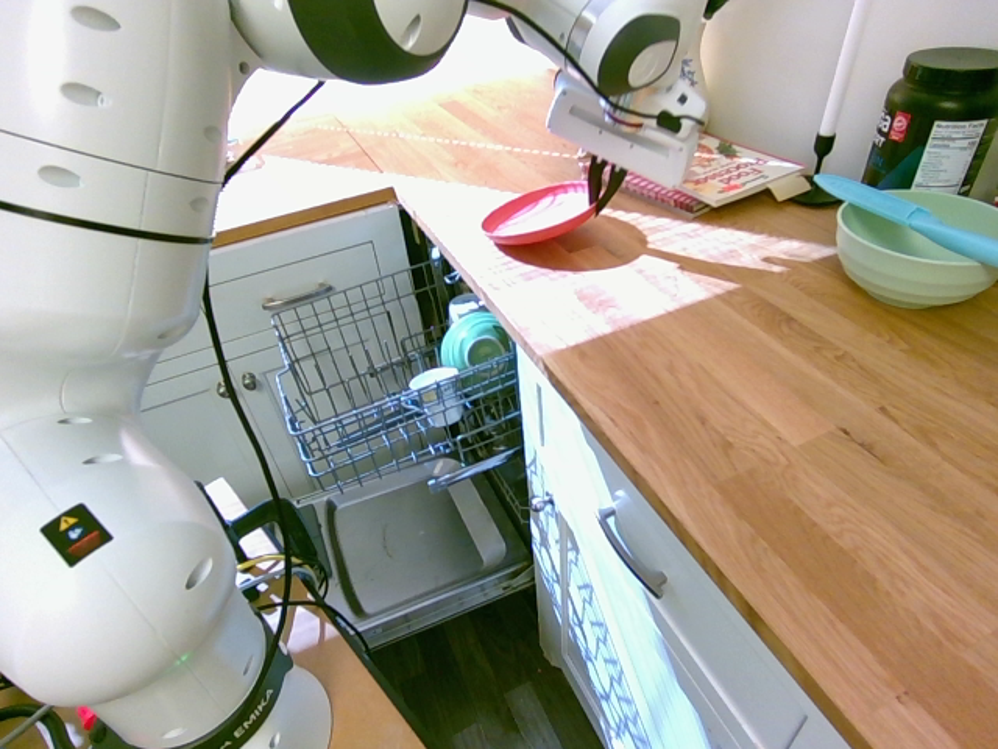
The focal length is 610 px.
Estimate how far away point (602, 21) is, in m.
0.590
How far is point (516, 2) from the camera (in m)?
0.441
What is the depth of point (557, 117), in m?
0.808
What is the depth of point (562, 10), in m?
0.610
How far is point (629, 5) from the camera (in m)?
0.584
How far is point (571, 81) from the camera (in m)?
0.766
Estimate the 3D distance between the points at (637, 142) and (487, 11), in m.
0.376
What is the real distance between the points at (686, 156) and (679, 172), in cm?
2.5
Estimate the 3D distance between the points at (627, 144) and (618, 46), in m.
0.200
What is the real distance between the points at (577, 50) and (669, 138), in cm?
18.7
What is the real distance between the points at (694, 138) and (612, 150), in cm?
10.7
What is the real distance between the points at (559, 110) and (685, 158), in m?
0.178
